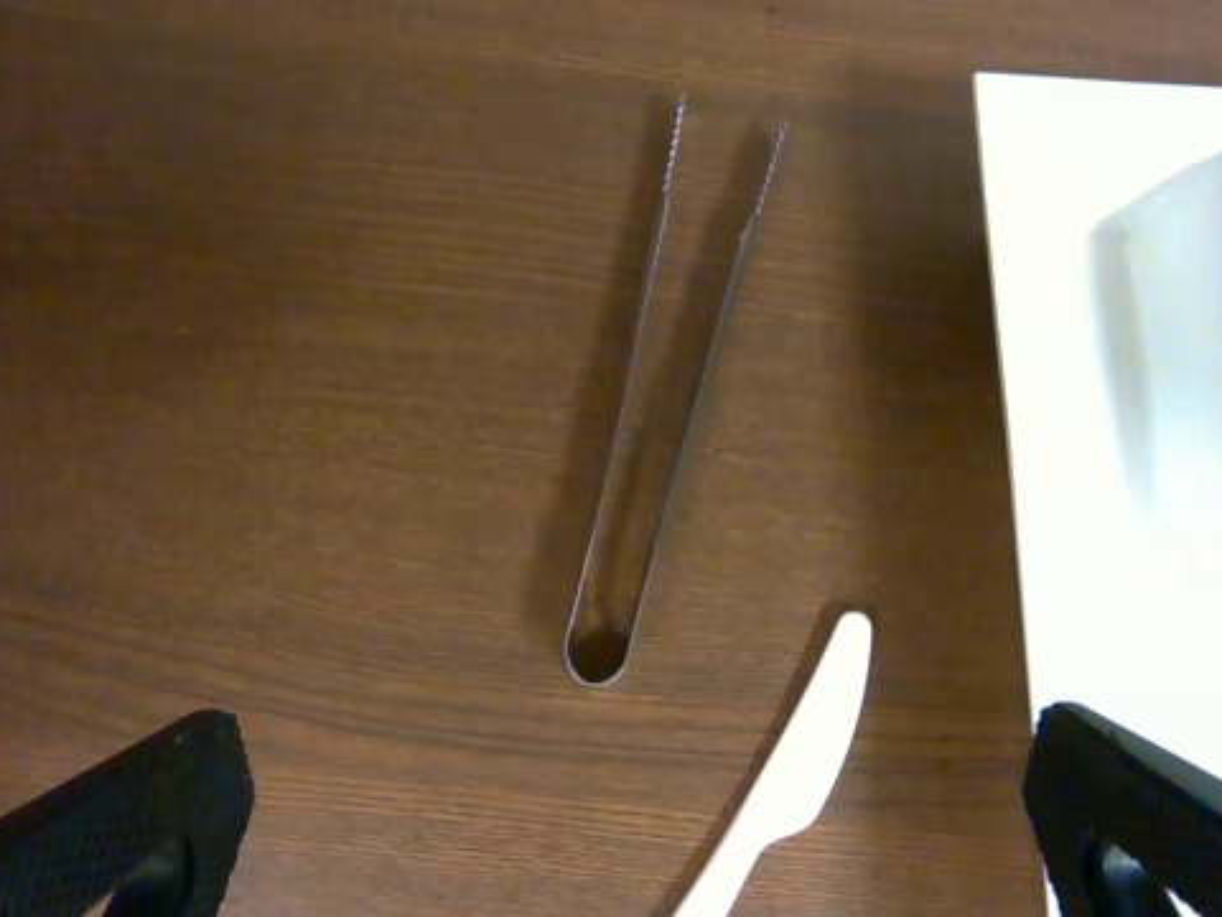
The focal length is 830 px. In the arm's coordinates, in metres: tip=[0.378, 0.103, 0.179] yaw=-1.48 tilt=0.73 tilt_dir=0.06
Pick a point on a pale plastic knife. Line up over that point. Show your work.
Pale plastic knife: pixel (780, 811)
Going straight down, the gripper lands at: (625, 713)
Error right in the image ≈ 0.051 m
Error up in the image ≈ -0.031 m
Image right, in the arm's axes = (cos(yaw), sin(yaw)) = (cos(-1.48), sin(-1.48)) = (0.091, -0.996)
Image up, in the arm's axes = (-sin(yaw), cos(yaw)) = (0.996, 0.091)
Move = error right · image right + error up · image up = 0.051 · (0.091, -0.996) + (-0.031) · (0.996, 0.091) = (-0.026, -0.054) m
New position = tip + move = (0.378, 0.103) + (-0.026, -0.054) = (0.352, 0.049) m
Distance to move = √((-0.026)² + (-0.054)²) = 0.060 m
Lined up already (within 0.02 m)? 0.060 ≥ 0.02, so no
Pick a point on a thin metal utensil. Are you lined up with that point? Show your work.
Thin metal utensil: pixel (604, 661)
Going straight down, the gripper lands at: (625, 713)
Error right in the image ≈ -0.008 m
Error up in the image ≈ 0.017 m
Image right, in the arm's axes = (cos(yaw), sin(yaw)) = (cos(-1.48), sin(-1.48)) = (0.091, -0.996)
Image up, in the arm's axes = (-sin(yaw), cos(yaw)) = (0.996, 0.091)
Move = error right · image right + error up · image up = -0.008 · (0.091, -0.996) + 0.017 · (0.996, 0.091) = (0.016, 0.010) m
New position = tip + move = (0.378, 0.103) + (0.016, 0.010) = (0.394, 0.113) m
Distance to move = √(0.016² + 0.010²) = 0.019 m
Lined up (within 0.02 m)? 0.019 < 0.02, so yes
